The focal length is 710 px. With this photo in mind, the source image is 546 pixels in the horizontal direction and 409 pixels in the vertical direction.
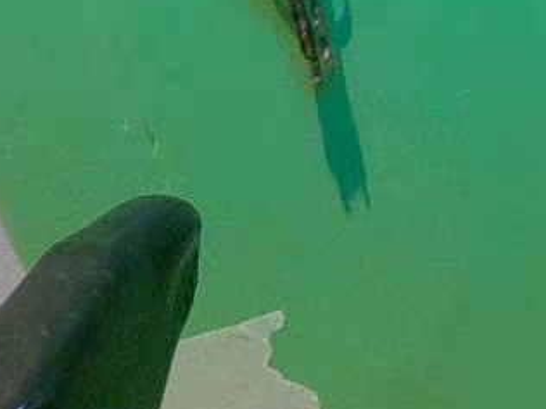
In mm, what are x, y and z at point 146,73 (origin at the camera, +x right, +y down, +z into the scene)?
(-36, -38, 207)

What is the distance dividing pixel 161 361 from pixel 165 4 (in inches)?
5.14

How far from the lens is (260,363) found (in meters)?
0.256

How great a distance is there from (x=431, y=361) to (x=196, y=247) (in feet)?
0.591

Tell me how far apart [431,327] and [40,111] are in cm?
14.9

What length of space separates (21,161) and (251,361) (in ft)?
0.335

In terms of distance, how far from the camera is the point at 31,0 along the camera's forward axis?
0.197m

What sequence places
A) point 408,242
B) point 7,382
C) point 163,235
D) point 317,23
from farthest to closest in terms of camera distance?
point 408,242, point 317,23, point 163,235, point 7,382

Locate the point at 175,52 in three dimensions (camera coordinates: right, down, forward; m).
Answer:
(-0.027, -0.043, 0.204)

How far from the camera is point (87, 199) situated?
8.85 inches

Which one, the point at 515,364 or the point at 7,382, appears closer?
the point at 7,382

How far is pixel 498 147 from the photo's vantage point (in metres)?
0.223

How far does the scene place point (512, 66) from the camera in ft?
0.692

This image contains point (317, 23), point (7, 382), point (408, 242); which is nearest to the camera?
point (7, 382)

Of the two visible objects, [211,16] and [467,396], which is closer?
[211,16]

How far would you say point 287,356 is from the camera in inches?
10.07

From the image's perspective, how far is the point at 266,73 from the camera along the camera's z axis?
0.208 m

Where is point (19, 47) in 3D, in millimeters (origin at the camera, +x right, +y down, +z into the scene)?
(-69, -44, 203)

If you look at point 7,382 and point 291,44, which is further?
point 291,44

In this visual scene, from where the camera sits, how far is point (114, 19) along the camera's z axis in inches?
7.86

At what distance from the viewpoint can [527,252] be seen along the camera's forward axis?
0.240m

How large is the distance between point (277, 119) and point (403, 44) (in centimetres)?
4.4

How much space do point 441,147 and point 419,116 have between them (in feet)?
0.044
